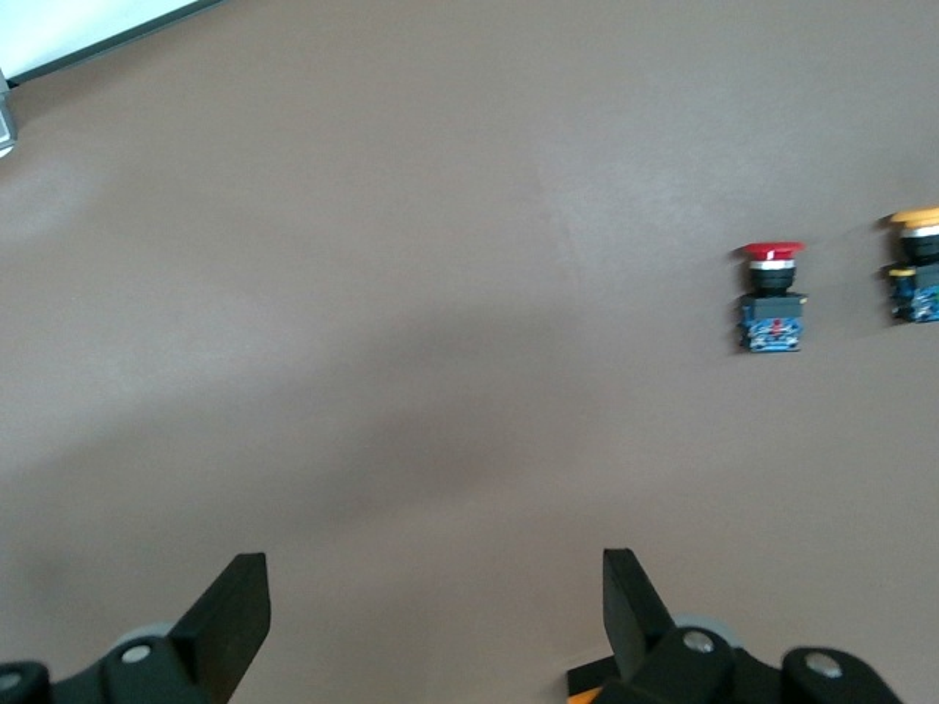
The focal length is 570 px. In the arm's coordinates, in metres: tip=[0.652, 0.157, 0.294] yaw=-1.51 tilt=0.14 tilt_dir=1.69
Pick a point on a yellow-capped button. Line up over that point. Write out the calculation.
Yellow-capped button: pixel (913, 279)
Going straight down, the gripper lands at: (508, 384)
Offset right in the image ≈ 0.279 m
Offset up in the image ≈ 0.080 m
Image right, in the arm's axes = (cos(yaw), sin(yaw)) = (cos(-1.51), sin(-1.51)) = (0.061, -0.998)
Image up, in the arm's axes = (-sin(yaw), cos(yaw)) = (0.998, 0.061)
Move = offset right · image right + offset up · image up = 0.279 · (0.061, -0.998) + 0.080 · (0.998, 0.061) = (0.097, -0.274) m
Target = tip + move = (0.652, 0.157) + (0.097, -0.274) = (0.749, -0.117) m
Distance to move = √(0.097² + (-0.274)²) = 0.291 m
Lined up already (within 0.02 m)? 0.291 ≥ 0.02, so no
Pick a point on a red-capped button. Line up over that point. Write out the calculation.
Red-capped button: pixel (768, 297)
Going straight down, the gripper lands at: (508, 384)
Offset right in the image ≈ 0.185 m
Offset up in the image ≈ 0.068 m
Image right, in the arm's axes = (cos(yaw), sin(yaw)) = (cos(-1.51), sin(-1.51)) = (0.061, -0.998)
Image up, in the arm's axes = (-sin(yaw), cos(yaw)) = (0.998, 0.061)
Move = offset right · image right + offset up · image up = 0.185 · (0.061, -0.998) + 0.068 · (0.998, 0.061) = (0.079, -0.180) m
Target = tip + move = (0.652, 0.157) + (0.079, -0.180) = (0.731, -0.023) m
Distance to move = √(0.079² + (-0.180)²) = 0.197 m
Lined up already (within 0.02 m)? 0.197 ≥ 0.02, so no
